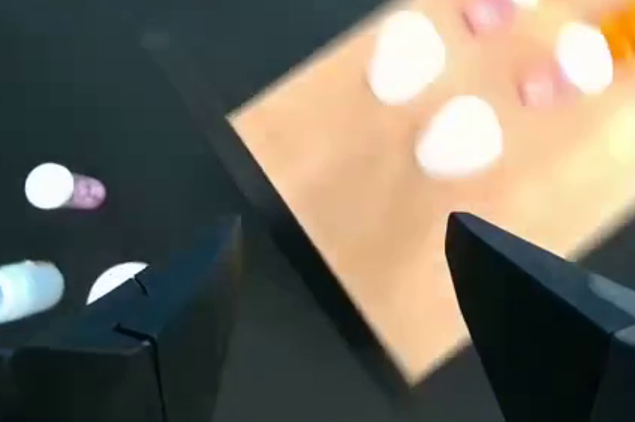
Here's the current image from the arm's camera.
Should you shift left or right to be lined up with the white cap at pixel column 48, row 187?
left
How far forward, along the gripper's axis, is the white cap at pixel column 48, row 187 from the tips of the jaws, in inches? A rough figure will do.
6 inches
